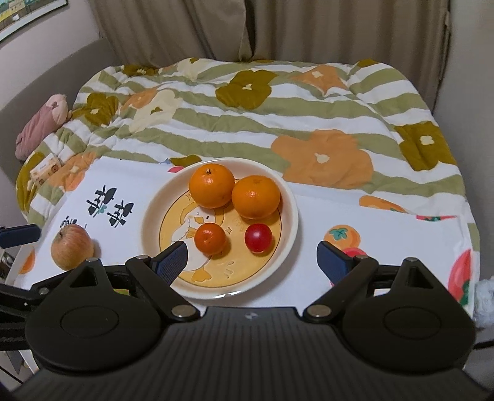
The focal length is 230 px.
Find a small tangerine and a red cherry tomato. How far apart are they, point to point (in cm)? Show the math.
Small tangerine: at (210, 238), depth ≈ 24.8 cm
Red cherry tomato: at (258, 238), depth ≈ 24.8 cm
Offset in the image plane ≈ 5.3 cm
Depth offset = 24.8 - 24.8 = 0.0 cm
Total distance = √(offset in the image plane² + depth offset²) = √(5.3² + 0.0²) = 5.3 cm
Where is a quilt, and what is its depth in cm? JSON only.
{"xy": [278, 102], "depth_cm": 73.6}
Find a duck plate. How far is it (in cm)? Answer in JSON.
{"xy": [148, 213], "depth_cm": 28.7}
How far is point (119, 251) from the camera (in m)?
0.288
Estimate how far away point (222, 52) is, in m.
1.080
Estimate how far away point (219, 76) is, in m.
0.993
